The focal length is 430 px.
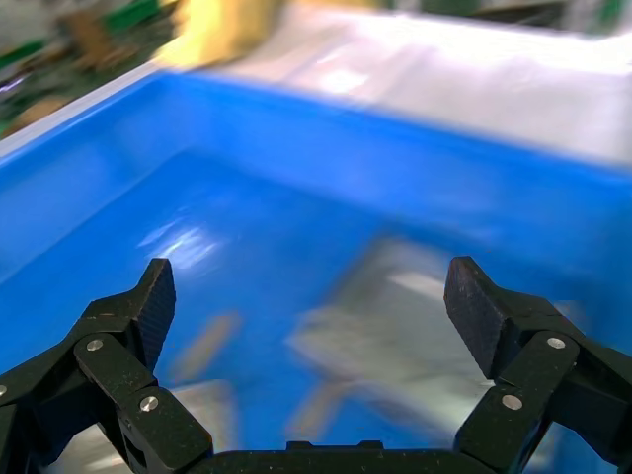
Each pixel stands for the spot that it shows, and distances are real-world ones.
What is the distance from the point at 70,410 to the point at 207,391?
0.510ft

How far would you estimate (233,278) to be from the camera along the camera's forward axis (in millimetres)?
307

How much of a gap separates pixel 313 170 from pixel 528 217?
0.165 metres

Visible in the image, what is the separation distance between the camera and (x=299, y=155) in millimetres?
367

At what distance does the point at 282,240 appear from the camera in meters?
0.334

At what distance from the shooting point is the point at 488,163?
288 mm

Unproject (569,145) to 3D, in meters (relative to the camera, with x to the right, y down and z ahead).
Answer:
(0.221, -0.080, 0.396)

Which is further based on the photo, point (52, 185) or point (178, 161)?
point (178, 161)

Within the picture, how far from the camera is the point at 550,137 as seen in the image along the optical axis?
1.331 ft

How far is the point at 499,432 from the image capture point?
81 mm

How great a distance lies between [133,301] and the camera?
122 millimetres

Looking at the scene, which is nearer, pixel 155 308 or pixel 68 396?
pixel 68 396

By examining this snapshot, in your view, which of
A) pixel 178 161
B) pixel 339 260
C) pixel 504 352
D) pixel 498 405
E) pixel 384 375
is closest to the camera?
pixel 498 405

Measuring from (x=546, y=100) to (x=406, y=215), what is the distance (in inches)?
8.69

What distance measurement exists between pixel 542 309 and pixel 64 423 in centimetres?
12.9

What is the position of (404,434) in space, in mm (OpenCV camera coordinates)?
(44, 100, 221)

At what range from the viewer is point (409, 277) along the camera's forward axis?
0.987 feet

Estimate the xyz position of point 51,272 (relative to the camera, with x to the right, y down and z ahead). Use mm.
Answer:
(-206, 27, 316)

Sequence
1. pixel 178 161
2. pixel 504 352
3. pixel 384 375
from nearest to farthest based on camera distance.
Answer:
pixel 504 352, pixel 384 375, pixel 178 161

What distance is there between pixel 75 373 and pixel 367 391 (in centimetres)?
17.3

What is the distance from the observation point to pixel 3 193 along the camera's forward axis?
0.295m

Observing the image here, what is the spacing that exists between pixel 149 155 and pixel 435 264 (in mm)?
276
